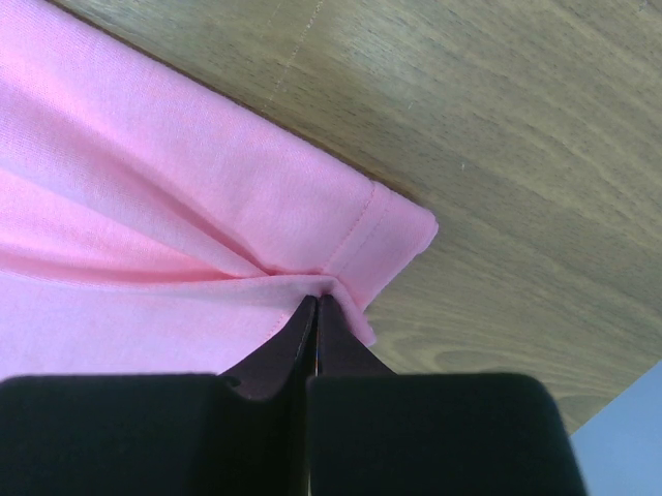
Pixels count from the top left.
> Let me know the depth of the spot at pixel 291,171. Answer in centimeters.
Approximately 12.7 centimeters
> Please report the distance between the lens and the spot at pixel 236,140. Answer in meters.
Approximately 0.121 meters
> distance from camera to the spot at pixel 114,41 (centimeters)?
Approximately 10.6 centimeters
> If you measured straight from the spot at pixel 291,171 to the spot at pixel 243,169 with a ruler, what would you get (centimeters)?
Approximately 1.5 centimeters
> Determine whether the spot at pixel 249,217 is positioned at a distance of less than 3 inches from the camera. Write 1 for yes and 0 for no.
0
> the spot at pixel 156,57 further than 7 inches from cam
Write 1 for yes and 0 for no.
0
